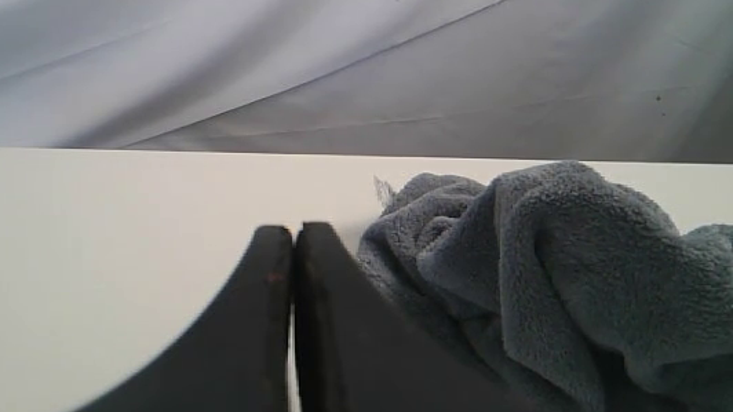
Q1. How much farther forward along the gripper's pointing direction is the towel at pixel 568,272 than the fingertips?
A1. 95 millimetres

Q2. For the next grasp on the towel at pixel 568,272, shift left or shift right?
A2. Right

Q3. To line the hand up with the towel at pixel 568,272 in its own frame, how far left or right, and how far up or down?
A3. Right by 91 millimetres, down by 56 millimetres

